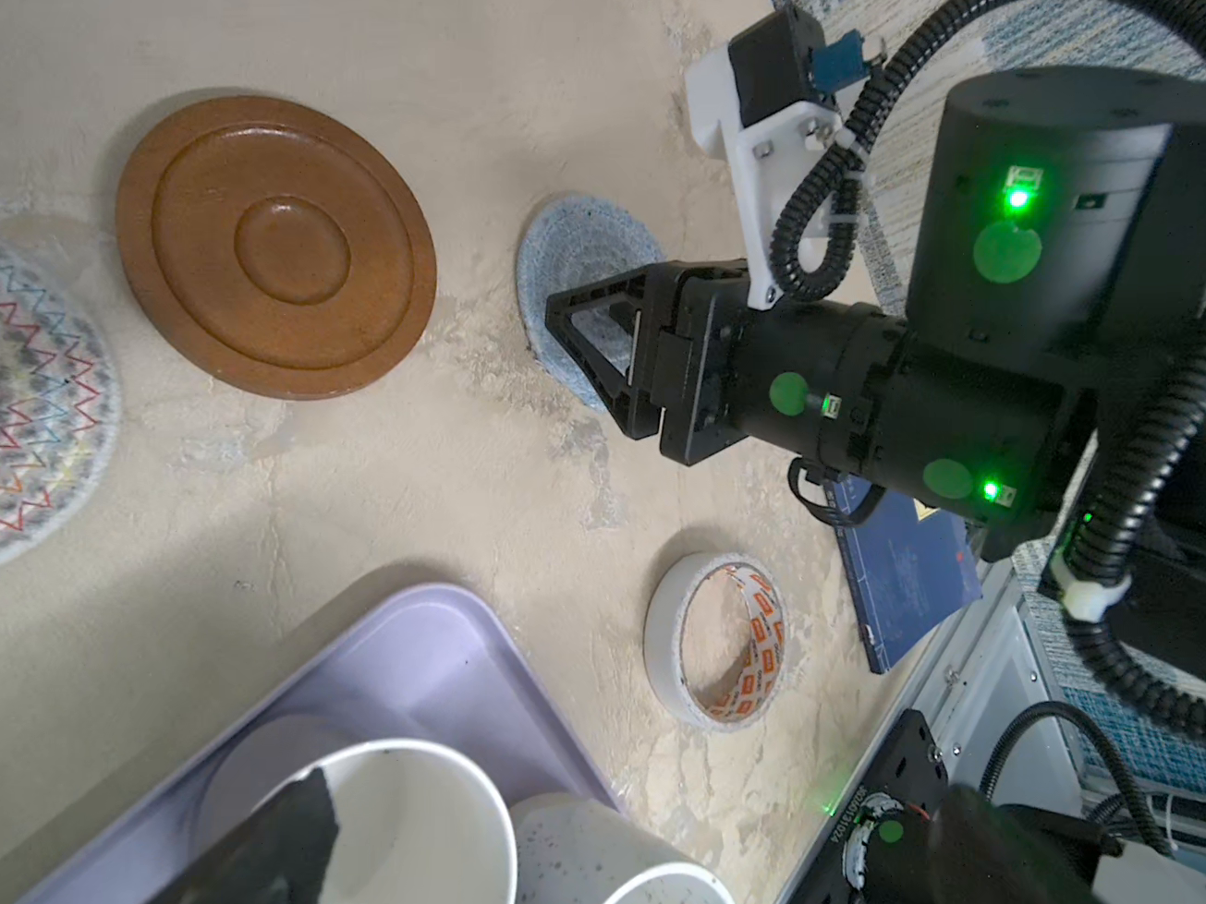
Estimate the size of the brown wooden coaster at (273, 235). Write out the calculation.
Actual size: about 10.9 cm
Opposite edges: (174, 346), (373, 148)
Size in the image = sqrt((373 - 174)^2 + (346 - 148)^2) = 281 px
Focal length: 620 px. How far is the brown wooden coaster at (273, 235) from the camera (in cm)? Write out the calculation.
Depth = focal length * actual size / size in the image = 620 * 10.9 / 281 = 24.0 cm
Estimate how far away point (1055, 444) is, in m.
0.18
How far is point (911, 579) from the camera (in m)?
0.47
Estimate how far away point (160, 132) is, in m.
0.22
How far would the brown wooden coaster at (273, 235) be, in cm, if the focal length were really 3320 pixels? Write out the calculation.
Depth = focal length * actual size / size in the image = 3320 * 10.9 / 281 = 128.8 cm
